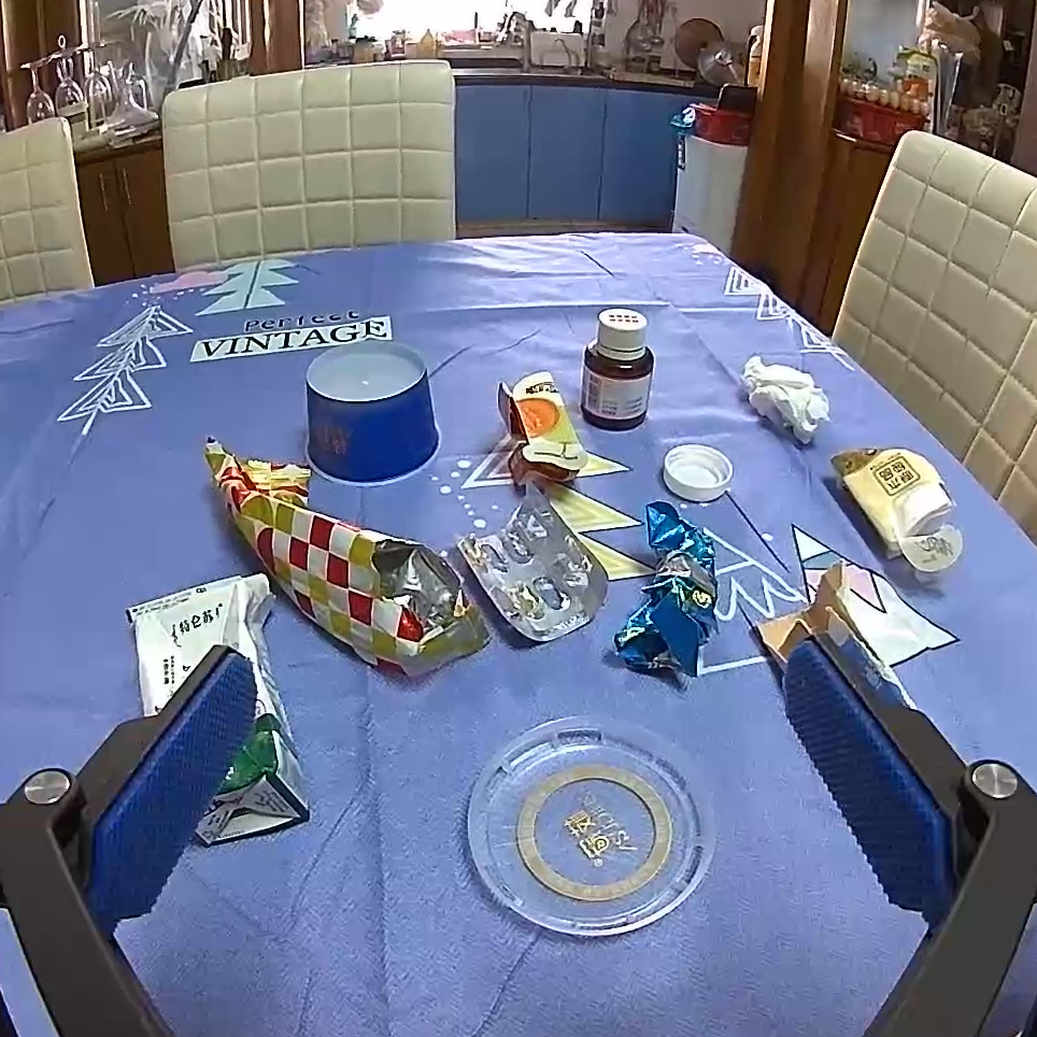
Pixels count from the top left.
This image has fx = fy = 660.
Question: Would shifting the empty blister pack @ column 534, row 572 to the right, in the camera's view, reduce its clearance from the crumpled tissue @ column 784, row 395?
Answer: yes

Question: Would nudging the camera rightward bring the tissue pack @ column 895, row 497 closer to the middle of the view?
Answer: yes

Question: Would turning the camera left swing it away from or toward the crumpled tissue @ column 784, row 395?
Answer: away from

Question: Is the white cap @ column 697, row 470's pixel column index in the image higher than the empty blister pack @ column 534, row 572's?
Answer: yes

